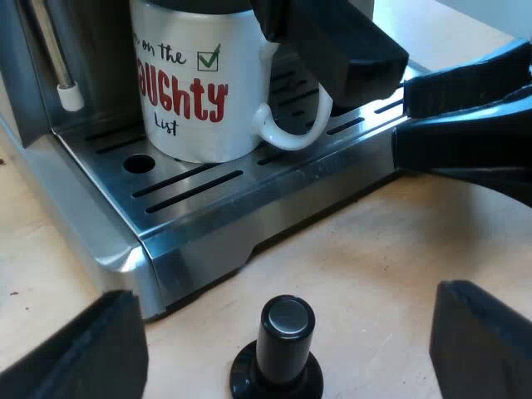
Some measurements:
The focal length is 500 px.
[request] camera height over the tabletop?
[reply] It's 256 mm up.
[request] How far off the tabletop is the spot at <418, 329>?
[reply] Its height is 0 mm.
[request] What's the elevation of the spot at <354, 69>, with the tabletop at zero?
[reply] It's 189 mm up.
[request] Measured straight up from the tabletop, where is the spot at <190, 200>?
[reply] It's 55 mm up.
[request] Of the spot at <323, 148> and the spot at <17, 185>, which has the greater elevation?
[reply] It's the spot at <323, 148>.
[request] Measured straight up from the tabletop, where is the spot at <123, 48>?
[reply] It's 99 mm up.
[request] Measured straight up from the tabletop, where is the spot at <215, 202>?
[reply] Its height is 55 mm.
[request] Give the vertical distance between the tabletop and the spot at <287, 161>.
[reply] Its height is 55 mm.
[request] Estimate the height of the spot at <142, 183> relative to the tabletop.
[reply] Its height is 55 mm.
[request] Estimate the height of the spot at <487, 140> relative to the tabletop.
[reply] It's 125 mm up.
